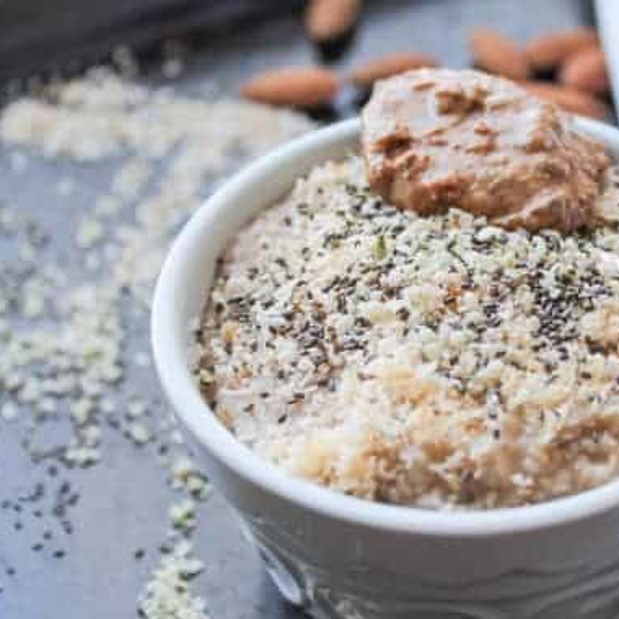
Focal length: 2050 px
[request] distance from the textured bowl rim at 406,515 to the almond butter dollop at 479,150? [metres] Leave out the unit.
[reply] 0.079
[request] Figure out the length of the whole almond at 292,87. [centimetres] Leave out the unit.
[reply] 2.4
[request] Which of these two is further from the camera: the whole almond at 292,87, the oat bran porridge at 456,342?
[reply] whole almond
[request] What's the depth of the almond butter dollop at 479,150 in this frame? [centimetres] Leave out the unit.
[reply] 37.1
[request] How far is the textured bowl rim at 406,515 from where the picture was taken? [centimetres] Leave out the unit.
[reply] 32.3
